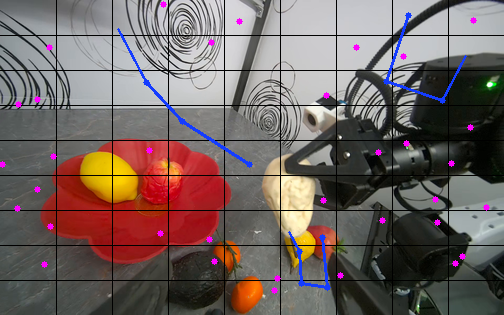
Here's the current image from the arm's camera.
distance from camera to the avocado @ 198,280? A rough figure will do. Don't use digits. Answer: Twenty centimetres.
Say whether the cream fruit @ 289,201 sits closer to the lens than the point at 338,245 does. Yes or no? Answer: Yes.
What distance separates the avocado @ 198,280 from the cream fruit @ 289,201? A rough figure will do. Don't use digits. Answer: Thirteen centimetres.
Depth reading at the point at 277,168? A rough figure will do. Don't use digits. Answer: Twenty-one centimetres.
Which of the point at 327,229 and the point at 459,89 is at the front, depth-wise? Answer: The point at 459,89.
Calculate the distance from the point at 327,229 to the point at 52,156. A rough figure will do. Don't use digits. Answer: Fifty-four centimetres.
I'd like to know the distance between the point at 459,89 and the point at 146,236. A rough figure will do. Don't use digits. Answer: Forty centimetres.
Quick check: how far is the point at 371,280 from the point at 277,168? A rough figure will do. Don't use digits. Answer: Thirty-two centimetres.
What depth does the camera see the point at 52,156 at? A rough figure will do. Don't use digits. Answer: Thirty-three centimetres.
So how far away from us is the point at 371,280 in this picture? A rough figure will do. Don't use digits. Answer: Thirty-four centimetres.
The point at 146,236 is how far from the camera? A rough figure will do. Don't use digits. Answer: Twenty-seven centimetres.
